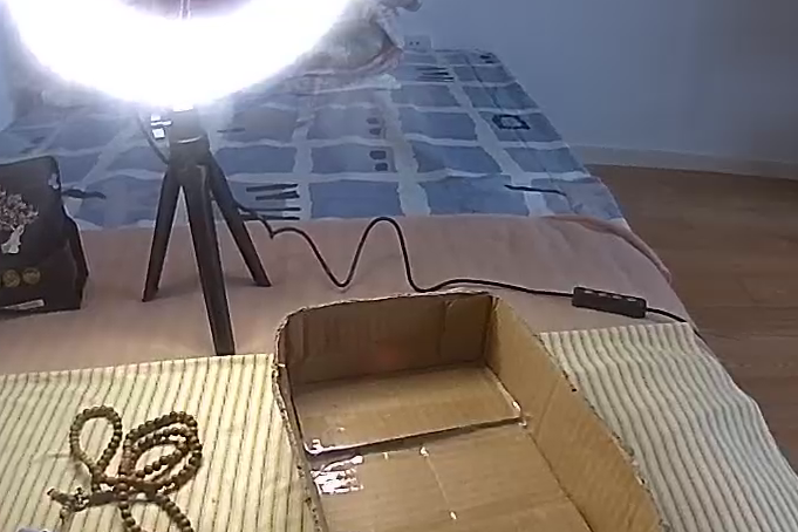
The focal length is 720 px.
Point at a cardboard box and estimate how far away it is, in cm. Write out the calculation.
Location: (477, 507)
Edge pixels: (311, 505), (599, 419)
Size in pixels = √((599 − 311)² + (505 − 419)²) = 301 px
True size ≈ 18.4 cm
Distance from the camera = focal length × true size / size in pixels = 720 × 18.4 / 301 = 44.0 cm
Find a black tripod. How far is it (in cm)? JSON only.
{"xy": [191, 175], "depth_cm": 55.8}
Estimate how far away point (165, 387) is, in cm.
53.8
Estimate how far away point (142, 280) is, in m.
0.69
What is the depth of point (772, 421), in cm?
99.7
